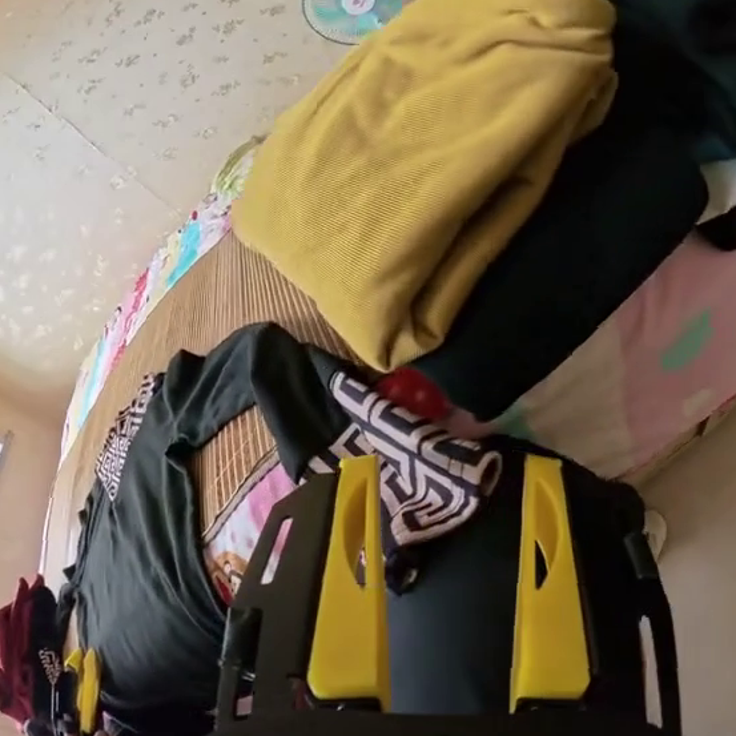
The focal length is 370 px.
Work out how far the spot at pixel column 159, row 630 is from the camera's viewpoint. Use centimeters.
37.7 centimeters
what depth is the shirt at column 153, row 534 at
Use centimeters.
44.7 centimeters
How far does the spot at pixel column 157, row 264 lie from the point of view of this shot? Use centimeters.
176.3 centimeters
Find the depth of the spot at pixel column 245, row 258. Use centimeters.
78.7 centimeters
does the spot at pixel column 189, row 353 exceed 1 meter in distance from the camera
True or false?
false
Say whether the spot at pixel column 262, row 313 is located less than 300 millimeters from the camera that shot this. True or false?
false
